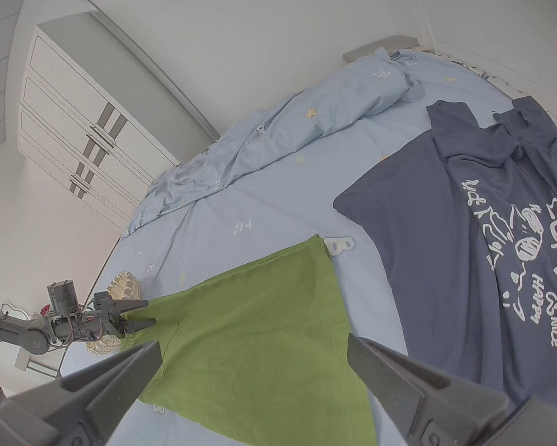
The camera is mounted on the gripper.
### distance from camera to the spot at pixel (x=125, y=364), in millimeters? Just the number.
51

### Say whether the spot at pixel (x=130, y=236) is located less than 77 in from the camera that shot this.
yes

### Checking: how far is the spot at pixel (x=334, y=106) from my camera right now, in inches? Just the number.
19.4

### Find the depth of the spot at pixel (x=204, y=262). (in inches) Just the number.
17.5

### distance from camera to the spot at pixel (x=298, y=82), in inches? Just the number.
50.5

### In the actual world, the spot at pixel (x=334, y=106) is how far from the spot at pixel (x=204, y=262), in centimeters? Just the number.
51.3

